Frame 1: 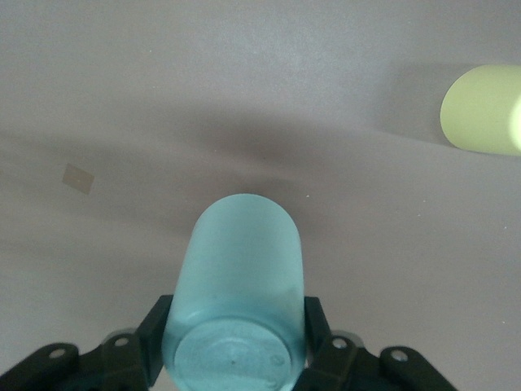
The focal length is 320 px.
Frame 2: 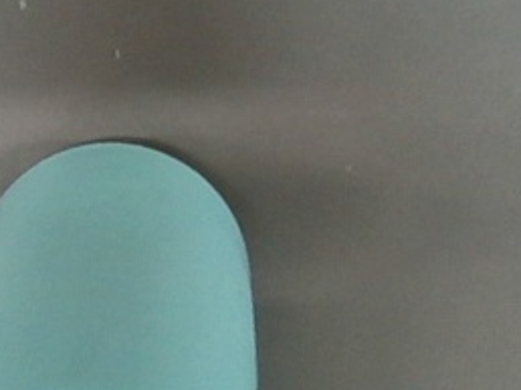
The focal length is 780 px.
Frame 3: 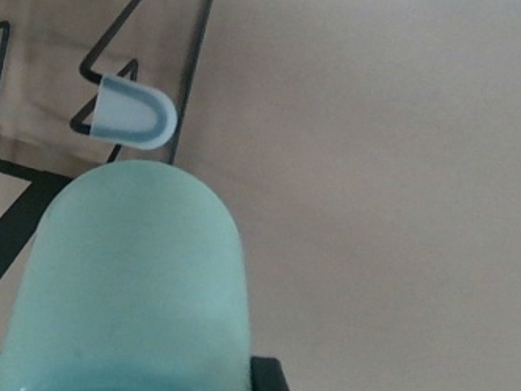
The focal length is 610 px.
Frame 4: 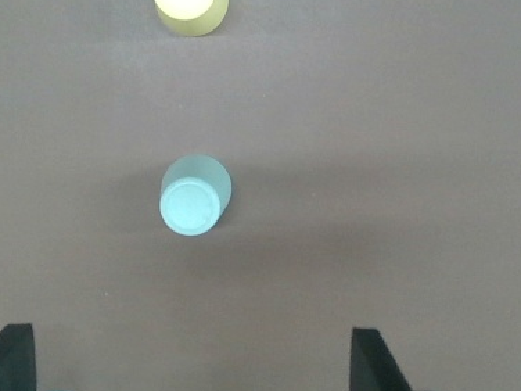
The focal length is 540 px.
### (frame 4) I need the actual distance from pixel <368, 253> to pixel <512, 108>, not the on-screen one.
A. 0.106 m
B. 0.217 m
B.

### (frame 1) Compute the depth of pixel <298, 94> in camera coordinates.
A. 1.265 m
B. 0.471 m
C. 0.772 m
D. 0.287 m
D.

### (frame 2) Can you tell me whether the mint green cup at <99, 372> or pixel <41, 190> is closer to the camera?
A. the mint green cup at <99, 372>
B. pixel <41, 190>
A.

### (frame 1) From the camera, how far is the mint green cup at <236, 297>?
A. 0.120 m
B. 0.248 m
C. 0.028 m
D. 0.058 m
A.

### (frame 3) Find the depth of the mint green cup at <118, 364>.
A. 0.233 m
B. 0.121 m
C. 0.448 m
B.

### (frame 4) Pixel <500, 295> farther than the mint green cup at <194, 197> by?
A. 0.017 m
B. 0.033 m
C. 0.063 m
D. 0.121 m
D.

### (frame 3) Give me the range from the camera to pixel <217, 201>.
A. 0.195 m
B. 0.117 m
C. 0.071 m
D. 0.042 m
A.

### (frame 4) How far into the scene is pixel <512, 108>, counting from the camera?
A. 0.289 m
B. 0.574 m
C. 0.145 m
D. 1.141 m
B.

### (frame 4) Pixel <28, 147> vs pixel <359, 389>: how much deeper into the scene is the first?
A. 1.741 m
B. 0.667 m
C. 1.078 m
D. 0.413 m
D.

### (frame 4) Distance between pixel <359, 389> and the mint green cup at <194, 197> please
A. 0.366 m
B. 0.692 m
A.

